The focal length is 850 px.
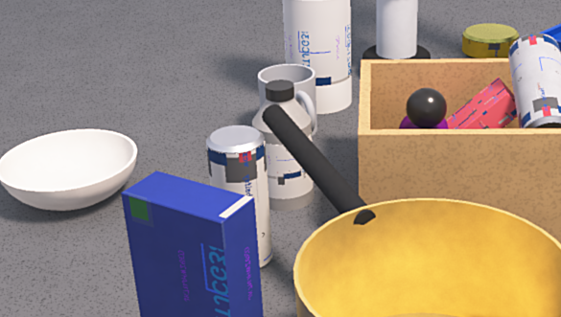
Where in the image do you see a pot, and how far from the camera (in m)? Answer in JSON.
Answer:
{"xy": [426, 295], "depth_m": 0.729}

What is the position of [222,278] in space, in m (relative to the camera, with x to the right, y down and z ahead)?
(-0.041, 0.084, 0.598)

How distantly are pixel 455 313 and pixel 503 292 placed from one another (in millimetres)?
55

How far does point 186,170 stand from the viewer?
101.1 cm

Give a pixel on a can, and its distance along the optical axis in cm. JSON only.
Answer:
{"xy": [488, 40], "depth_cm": 126.9}

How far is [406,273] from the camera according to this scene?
28.35 inches

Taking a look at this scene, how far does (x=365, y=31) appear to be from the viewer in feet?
4.724

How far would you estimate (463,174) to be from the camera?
0.804 meters

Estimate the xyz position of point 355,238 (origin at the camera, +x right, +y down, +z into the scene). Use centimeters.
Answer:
(6.1, 6.5, 69.0)

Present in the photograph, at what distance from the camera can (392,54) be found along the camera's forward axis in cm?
121.0

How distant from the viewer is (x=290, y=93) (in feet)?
2.874

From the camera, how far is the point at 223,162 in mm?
759

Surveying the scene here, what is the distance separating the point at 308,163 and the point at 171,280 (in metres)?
0.173

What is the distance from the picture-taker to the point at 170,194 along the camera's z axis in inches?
24.14
